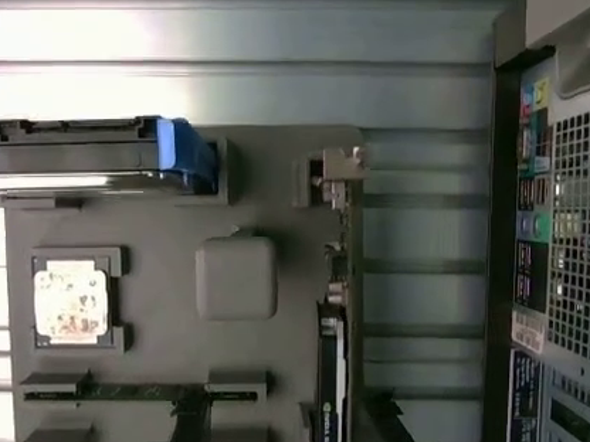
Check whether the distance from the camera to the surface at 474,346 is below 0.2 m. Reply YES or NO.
NO
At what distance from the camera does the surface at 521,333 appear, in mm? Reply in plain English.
Looking through the camera, the surface at 521,333 is about 323 mm away.
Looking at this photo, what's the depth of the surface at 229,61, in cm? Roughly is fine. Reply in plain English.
The surface at 229,61 has a depth from the camera of 34 cm.
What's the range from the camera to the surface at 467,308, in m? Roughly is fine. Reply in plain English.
The distance between the lens and the surface at 467,308 is 0.35 m.
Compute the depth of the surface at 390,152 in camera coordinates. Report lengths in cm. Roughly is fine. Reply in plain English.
Seen from the camera, the surface at 390,152 lies at a depth of 35 cm.
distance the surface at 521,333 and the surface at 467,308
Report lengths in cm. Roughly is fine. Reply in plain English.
A string stretched from the surface at 521,333 to the surface at 467,308 would measure 4 cm.
